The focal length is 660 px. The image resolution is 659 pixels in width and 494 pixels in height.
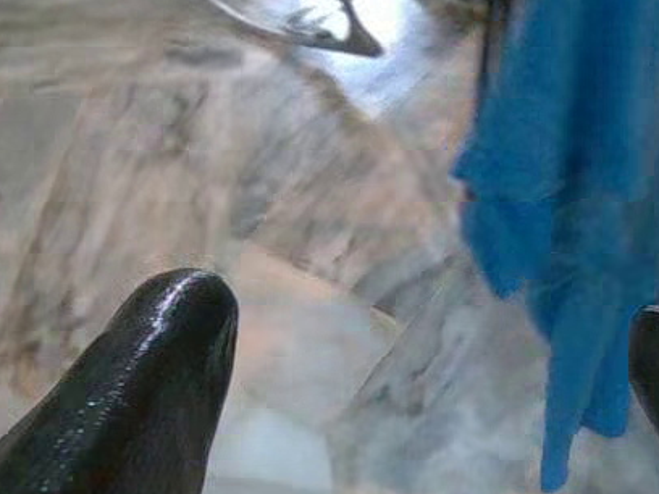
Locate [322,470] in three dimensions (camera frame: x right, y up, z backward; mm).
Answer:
(-9, -282, -811)

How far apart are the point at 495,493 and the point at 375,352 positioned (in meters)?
0.253

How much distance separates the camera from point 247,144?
48.98 inches

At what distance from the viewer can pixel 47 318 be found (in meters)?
1.004

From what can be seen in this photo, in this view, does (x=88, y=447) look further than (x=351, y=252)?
No

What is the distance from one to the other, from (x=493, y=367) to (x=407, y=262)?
8.85 inches

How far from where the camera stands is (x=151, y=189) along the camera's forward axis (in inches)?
46.45

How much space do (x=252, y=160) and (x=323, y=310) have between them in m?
0.370

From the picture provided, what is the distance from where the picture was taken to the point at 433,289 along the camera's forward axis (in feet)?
3.225

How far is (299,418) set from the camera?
0.860 metres

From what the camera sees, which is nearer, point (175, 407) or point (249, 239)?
point (175, 407)

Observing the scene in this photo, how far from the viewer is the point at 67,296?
3.383ft

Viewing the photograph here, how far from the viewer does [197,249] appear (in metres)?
1.074

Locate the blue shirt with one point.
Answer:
(604, 134)

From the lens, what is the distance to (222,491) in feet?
2.642

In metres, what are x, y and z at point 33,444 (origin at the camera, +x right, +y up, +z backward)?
(-0.028, -0.019, -0.063)

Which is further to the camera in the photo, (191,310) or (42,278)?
(42,278)

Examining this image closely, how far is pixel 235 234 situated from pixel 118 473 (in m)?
1.036
